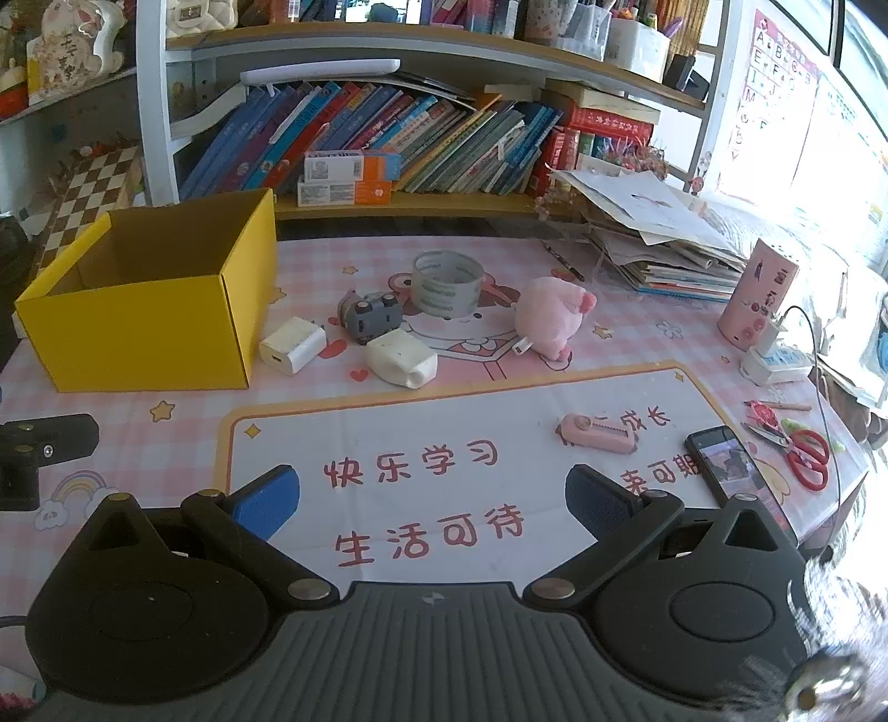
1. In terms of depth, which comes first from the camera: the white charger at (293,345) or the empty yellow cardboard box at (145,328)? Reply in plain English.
Of the two, the white charger at (293,345) and the empty yellow cardboard box at (145,328), the one nearest the camera is the empty yellow cardboard box.
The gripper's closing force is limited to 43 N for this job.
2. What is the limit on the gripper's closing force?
43 N
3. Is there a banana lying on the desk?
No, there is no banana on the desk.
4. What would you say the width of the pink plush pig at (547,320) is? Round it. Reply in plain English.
To fit around the pink plush pig at (547,320), the fingers should spread 7 cm.
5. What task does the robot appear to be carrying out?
Tidying small items on a desk
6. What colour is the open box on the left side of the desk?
The open box is yellow.
